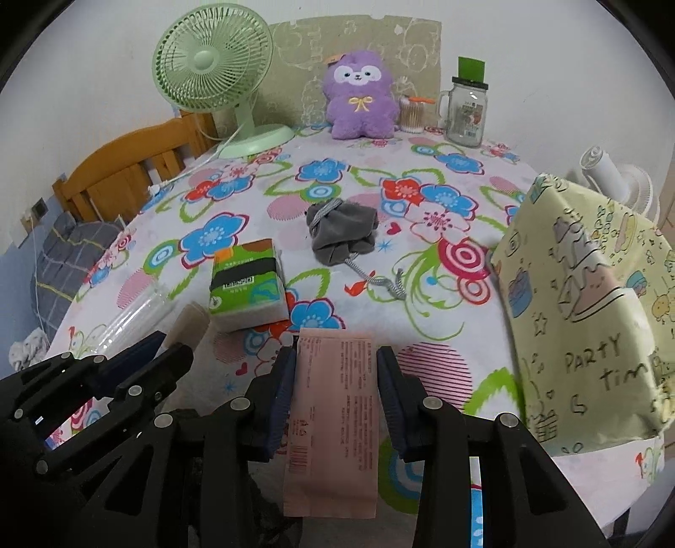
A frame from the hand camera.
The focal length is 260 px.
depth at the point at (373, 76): 0.368 m
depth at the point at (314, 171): 0.339 m
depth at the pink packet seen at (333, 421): 0.100 m
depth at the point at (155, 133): 0.495 m
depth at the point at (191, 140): 0.519 m
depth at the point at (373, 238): 0.212 m
